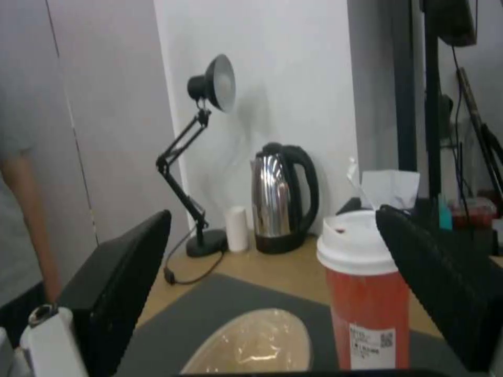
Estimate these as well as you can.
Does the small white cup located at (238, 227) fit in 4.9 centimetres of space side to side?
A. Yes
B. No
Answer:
B
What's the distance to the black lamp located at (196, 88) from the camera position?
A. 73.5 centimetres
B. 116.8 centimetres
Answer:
A
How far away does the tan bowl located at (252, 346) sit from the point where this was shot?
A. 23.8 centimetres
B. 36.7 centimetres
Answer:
B
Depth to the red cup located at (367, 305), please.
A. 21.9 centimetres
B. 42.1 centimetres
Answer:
A
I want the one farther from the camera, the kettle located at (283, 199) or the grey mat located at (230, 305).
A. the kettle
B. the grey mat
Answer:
A
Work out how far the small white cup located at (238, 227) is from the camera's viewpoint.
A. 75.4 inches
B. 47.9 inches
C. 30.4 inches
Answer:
C
